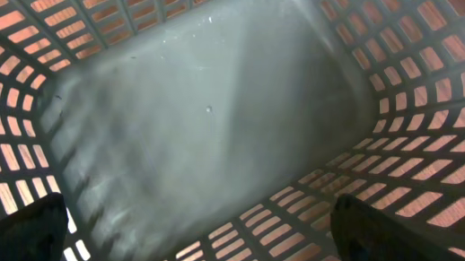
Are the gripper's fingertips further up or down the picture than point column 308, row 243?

Up.

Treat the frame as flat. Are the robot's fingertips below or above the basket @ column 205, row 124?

Below.

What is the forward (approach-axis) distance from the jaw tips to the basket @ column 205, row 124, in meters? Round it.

0.22 meters forward.

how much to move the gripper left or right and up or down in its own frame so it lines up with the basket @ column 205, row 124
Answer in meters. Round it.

0.01 meters right, 0.09 meters down.

